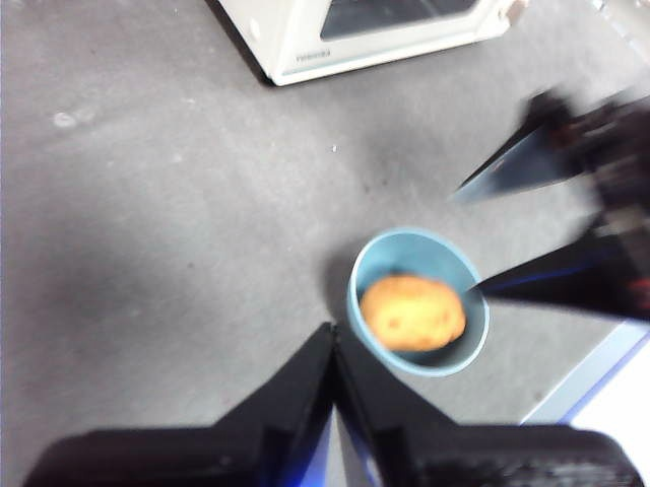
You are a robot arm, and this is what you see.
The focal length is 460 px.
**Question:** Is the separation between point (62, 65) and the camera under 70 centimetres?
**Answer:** yes

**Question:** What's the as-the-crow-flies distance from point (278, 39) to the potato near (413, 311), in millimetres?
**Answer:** 272 millimetres

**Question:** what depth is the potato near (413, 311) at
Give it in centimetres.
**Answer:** 35.8 centimetres

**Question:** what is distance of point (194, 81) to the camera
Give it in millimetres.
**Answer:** 461 millimetres

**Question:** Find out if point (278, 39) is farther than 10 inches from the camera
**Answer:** yes

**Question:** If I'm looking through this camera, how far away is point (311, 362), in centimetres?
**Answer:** 10.3 centimetres

